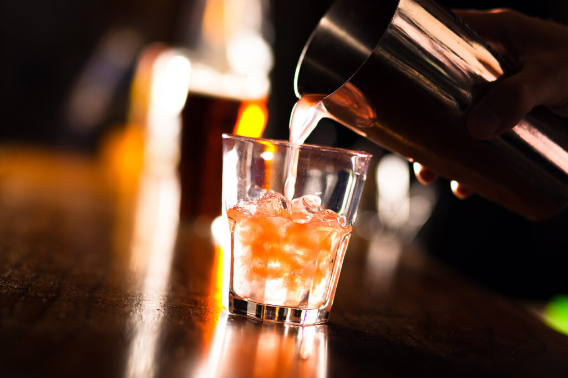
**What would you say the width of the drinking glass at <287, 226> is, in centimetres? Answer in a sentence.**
Side to side, the width of the drinking glass at <287, 226> is about 7.2 centimetres.

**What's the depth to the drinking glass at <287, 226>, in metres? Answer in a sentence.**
From the viewpoint of this photo, the drinking glass at <287, 226> is 0.495 metres away.

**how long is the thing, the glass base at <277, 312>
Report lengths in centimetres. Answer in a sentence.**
The estimated length of the glass base at <277, 312> is 5.6 centimetres.

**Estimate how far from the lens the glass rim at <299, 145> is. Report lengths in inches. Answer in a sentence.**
The depth of the glass rim at <299, 145> is 19.5 inches.

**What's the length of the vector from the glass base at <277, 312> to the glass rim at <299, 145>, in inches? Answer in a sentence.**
As the crow flies, the glass base at <277, 312> to the glass rim at <299, 145> is 3.7 inches.

